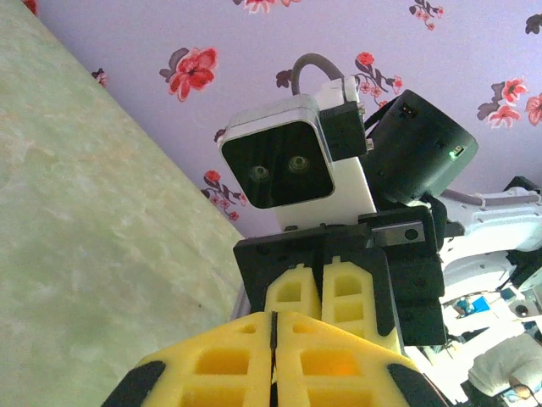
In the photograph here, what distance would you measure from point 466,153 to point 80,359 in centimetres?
31.2

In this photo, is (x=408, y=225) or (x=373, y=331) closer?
(x=373, y=331)

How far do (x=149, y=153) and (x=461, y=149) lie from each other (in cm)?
48.6

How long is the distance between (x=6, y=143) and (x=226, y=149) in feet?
1.003

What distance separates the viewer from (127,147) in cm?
52.2

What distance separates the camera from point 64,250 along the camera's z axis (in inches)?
11.48

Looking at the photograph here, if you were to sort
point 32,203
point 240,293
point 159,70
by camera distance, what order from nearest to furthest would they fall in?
point 32,203
point 240,293
point 159,70

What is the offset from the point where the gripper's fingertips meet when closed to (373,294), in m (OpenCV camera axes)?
(0.037, 0.004, 0.027)

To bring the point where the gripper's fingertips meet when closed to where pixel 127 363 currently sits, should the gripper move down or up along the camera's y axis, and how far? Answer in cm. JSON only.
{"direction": "down", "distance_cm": 9.9}

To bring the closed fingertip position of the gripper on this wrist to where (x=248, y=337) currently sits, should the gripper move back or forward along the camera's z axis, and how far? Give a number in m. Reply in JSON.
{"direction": "back", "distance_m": 0.022}

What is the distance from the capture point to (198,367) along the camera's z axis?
6.7cm

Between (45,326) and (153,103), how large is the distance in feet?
1.689

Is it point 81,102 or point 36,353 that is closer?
point 36,353

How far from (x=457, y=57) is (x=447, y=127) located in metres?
0.502

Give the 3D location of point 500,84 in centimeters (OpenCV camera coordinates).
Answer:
(43.4, -22.4, 62.1)

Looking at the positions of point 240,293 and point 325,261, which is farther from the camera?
point 240,293

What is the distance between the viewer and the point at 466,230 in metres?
0.298

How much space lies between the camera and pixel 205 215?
58.1 centimetres

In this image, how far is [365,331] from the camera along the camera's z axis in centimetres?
11.2

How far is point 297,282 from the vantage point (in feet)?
0.455

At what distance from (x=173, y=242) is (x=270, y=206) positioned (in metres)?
0.319

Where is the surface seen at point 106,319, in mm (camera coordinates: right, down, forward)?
(-139, 97, 278)

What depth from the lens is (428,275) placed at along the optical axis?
15.8 cm

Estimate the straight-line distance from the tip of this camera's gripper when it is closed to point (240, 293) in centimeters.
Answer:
41.3

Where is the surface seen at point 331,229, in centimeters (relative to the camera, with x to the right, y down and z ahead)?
(3.0, 1.3, 16.3)

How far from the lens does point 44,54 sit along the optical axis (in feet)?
1.667

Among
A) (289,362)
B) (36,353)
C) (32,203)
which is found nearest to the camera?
(289,362)
